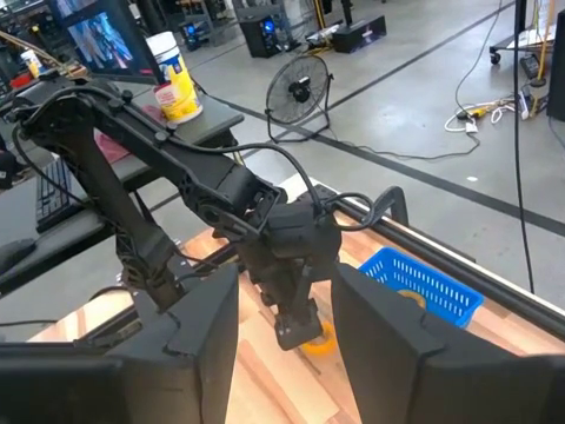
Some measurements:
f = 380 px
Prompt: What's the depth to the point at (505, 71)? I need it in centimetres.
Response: The depth is 290.3 centimetres.

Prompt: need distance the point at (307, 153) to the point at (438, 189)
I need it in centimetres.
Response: It's about 101.8 centimetres.

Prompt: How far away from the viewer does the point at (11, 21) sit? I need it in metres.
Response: I'd estimate 3.230 metres.

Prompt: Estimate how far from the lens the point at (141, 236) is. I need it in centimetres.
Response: 57.6 centimetres or so.

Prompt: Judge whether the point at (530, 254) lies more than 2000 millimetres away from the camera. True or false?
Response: False.

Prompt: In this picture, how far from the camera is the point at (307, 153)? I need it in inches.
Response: The camera is 110.5 inches from the point at (307, 153).

